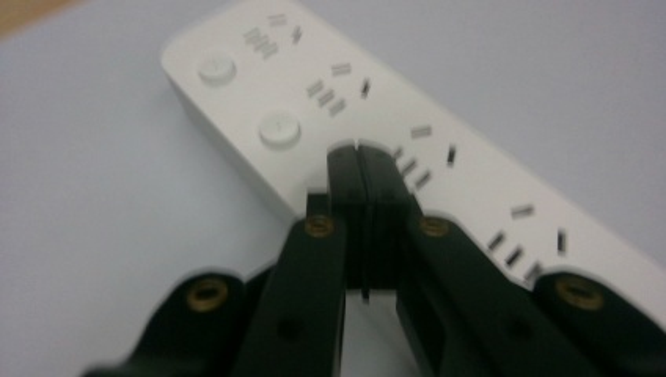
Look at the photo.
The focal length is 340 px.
In this image, the depth of point [101, 135] is roughly 17 cm.
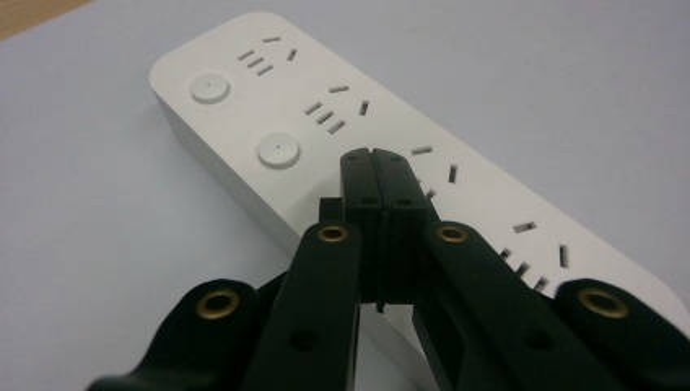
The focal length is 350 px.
In this image, the depth of point [163, 243] is roughly 14 cm.
